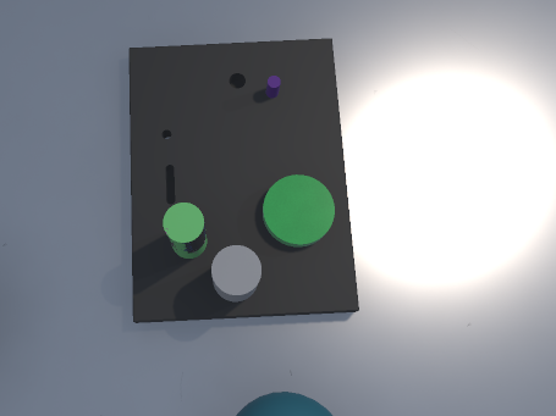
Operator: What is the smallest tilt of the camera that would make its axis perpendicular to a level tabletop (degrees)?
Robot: roughly 13°
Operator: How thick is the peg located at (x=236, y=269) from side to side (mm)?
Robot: roughly 23 millimetres
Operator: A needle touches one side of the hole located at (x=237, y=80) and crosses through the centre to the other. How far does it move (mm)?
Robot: roughly 9 millimetres
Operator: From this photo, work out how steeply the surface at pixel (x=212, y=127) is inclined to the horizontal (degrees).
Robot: roughly 0°
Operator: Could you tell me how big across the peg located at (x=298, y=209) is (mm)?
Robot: roughly 36 millimetres
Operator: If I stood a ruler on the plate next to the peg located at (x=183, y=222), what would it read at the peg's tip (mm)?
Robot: roughly 48 millimetres
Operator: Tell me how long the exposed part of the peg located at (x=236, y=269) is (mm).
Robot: roughly 35 millimetres
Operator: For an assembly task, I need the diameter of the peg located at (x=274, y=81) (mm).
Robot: roughly 7 millimetres
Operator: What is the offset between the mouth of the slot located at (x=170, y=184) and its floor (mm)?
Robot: roughly 8 millimetres
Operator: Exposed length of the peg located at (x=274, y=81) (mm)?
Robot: roughly 14 millimetres
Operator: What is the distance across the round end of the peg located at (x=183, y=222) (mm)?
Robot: roughly 18 millimetres
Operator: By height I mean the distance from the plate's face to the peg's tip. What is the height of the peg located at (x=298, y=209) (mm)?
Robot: roughly 8 millimetres
